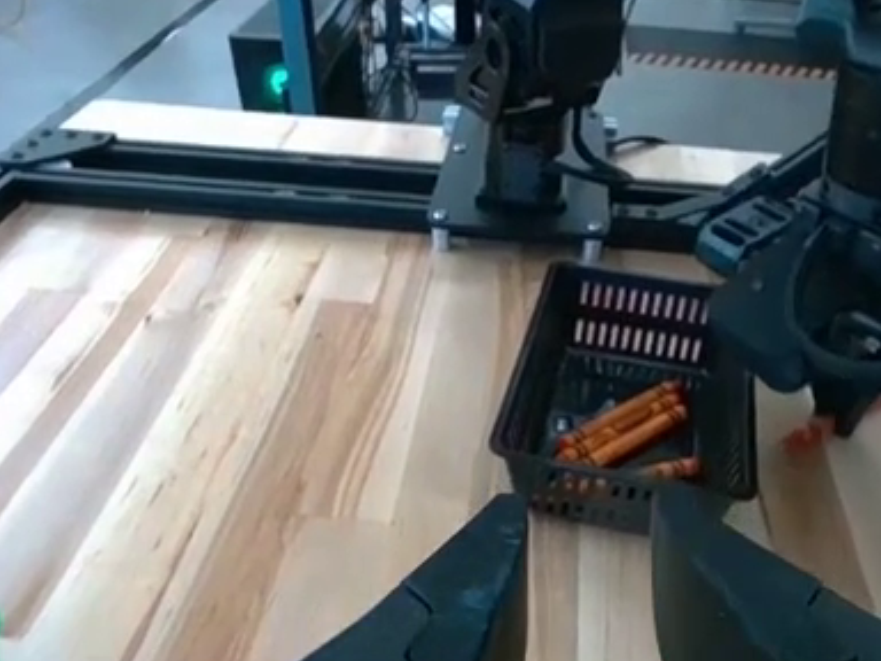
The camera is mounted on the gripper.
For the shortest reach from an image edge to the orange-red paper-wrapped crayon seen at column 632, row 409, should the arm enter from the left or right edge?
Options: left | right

right

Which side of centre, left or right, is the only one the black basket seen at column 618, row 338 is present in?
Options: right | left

right

